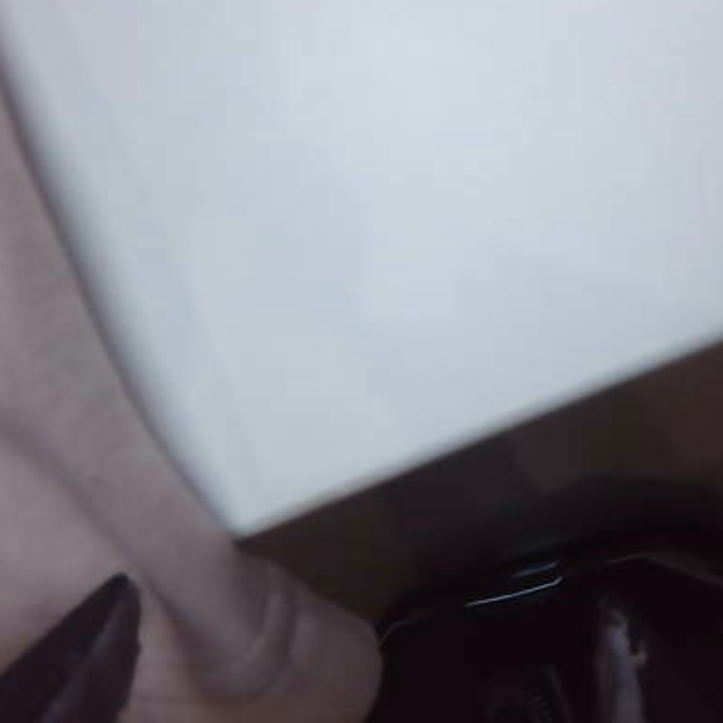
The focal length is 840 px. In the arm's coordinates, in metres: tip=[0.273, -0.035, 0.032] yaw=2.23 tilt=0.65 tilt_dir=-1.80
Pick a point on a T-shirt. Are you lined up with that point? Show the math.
T-shirt: pixel (277, 649)
Going straight down, the gripper lands at: (391, 584)
Offset right in the picture ≈ -0.020 m
Offset up in the picture ≈ -0.015 m
Picture right, in the arm's axes = (cos(yaw), sin(yaw)) = (cos(2.23), sin(2.23)) = (-0.612, 0.790)
Picture up, in the arm's axes = (-sin(yaw), cos(yaw)) = (-0.790, -0.612)
Move = offset right × picture right + offset up × picture up = -0.020 × (-0.612, 0.790) + (-0.015) × (-0.790, -0.612) = (0.024, -0.007) m
Target = tip + move = (0.273, -0.035) + (0.024, -0.007) = (0.297, -0.042) m
Distance to move = √(0.024² + (-0.007)²) = 0.025 m
Lined up (within 0.02 m)? 0.025 ≥ 0.02, so no
